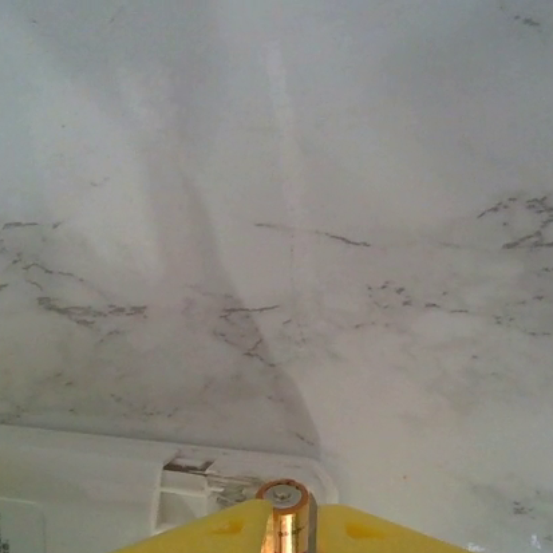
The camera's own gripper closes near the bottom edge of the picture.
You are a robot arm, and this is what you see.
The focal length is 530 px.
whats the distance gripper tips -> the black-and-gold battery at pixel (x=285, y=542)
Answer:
0.003 m
